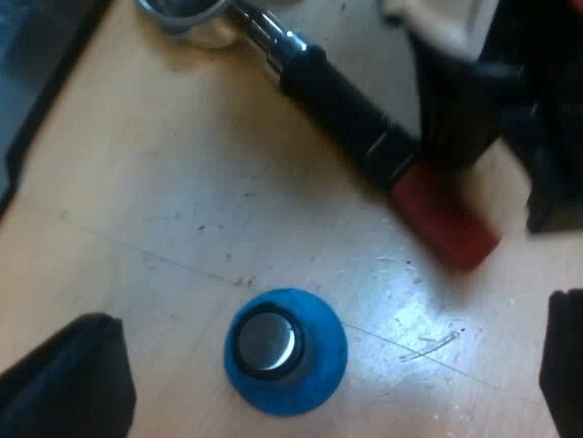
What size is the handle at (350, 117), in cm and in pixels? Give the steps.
Real size ≈ 7.1 cm
Edge pixels: (290, 60), (404, 169)
Size in pixels = √((404 - 290)² + (169 - 60)²) = 158 px
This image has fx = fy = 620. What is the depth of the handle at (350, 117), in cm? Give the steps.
Distance = focal length × real size / size in pixels = 620 × 7.1 / 158 = 27.9 cm
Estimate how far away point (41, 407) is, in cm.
8.7
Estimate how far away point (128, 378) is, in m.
0.120
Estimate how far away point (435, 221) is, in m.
0.257
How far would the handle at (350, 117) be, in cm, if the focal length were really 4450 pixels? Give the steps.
Distance = focal length × real size / size in pixels = 4450 × 7.1 / 158 = 200.0 cm
